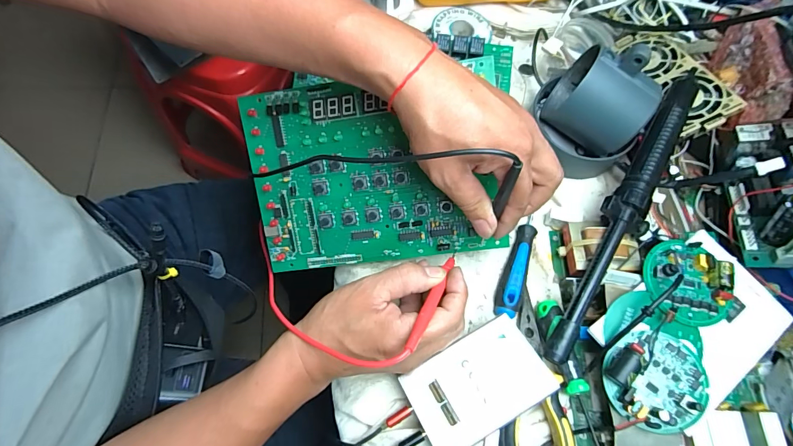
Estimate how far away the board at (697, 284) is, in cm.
32.4
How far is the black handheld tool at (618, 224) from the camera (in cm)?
34.3
